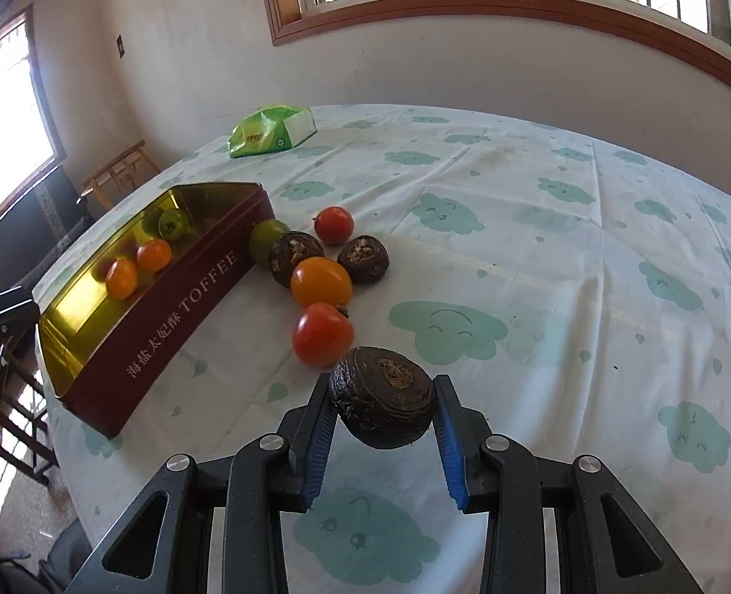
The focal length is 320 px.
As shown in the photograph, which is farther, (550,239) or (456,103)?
(456,103)

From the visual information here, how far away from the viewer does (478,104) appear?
646mm

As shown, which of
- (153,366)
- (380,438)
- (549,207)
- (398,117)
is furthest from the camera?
(398,117)

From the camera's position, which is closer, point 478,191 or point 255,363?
point 255,363

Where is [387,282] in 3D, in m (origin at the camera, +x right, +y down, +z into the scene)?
(0.015, -0.010, 0.213)

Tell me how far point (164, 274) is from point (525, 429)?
0.23m

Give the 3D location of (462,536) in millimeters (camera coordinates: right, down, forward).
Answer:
(39, 101, 100)

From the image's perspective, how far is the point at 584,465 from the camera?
0.192 ft

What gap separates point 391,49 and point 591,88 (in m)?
0.52

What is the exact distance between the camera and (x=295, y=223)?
0.938 feet

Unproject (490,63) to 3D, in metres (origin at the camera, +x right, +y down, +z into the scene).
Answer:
(0.284, -0.554, 0.554)

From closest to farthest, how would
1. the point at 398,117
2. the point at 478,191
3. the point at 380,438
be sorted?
the point at 380,438 → the point at 478,191 → the point at 398,117

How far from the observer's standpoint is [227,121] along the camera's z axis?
1239 millimetres

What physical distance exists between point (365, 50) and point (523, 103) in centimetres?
46.3

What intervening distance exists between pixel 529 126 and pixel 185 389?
1.855ft

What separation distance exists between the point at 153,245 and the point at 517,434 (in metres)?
0.33

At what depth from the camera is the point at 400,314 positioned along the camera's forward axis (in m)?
0.19

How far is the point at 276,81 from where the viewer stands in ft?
3.08

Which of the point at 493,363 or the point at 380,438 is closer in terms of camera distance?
the point at 380,438

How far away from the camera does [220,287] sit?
0.23 metres

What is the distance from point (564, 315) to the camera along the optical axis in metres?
0.17

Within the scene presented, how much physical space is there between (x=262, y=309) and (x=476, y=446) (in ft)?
0.57

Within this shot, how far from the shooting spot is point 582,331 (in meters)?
0.16
